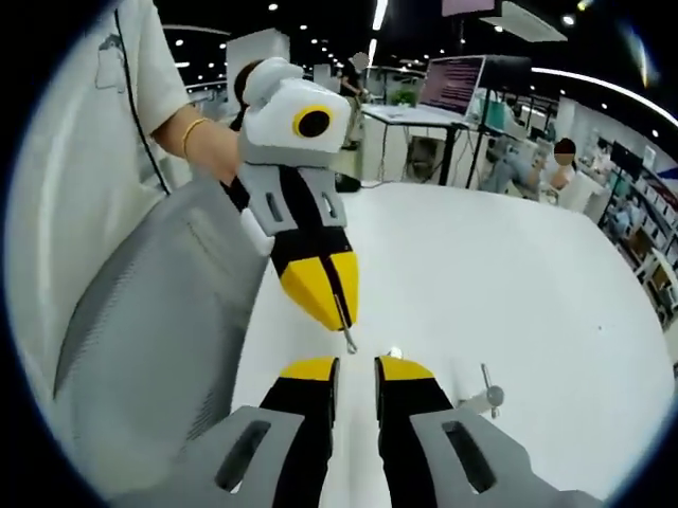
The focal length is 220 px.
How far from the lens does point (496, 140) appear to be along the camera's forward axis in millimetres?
2169

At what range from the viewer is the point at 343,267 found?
14.3cm

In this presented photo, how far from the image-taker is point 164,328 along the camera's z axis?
0.18 metres

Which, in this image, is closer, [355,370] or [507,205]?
[355,370]

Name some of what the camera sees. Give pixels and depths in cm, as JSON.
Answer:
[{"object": "loose cotter pin", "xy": [345, 327], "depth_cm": 13.0}]

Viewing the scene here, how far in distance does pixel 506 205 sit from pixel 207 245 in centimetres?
68.2

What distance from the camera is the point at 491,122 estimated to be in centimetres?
126.4

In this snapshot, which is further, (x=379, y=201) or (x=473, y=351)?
(x=379, y=201)

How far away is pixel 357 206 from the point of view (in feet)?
1.46

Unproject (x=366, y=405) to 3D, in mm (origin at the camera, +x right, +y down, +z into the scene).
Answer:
(15, 141, 180)

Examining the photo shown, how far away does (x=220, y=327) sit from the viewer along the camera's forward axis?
0.26 metres

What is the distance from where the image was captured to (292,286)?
12.5cm

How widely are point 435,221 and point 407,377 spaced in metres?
0.38

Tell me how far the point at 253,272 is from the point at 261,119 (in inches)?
9.71

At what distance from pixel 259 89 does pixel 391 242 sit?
0.30 metres

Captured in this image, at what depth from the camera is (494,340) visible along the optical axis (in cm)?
22.4

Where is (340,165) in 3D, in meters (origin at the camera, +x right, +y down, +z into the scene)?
(-0.123, -1.172, 2.674)

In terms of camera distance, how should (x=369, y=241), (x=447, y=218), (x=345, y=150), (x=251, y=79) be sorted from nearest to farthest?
(x=251, y=79), (x=369, y=241), (x=447, y=218), (x=345, y=150)
